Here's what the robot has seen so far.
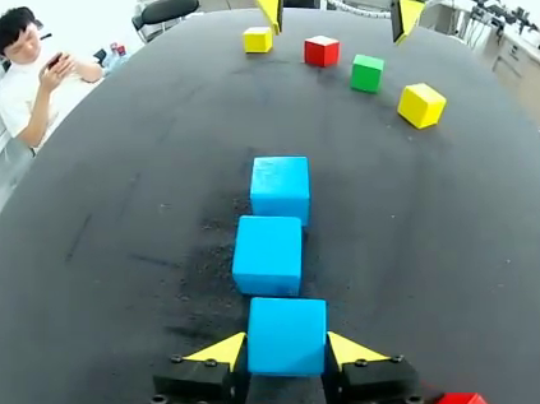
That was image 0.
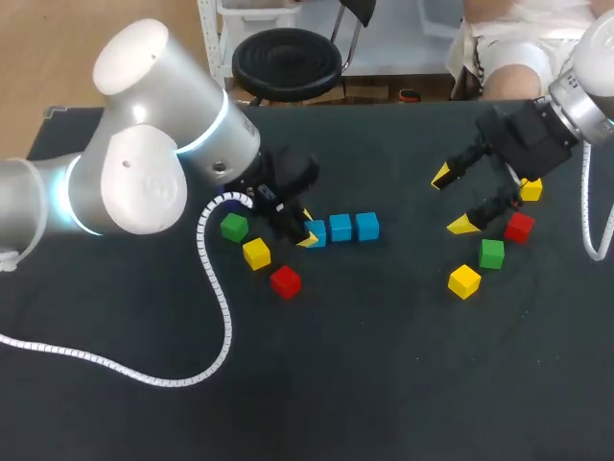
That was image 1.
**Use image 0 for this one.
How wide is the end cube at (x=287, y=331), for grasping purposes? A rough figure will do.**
Roughly 3 centimeters.

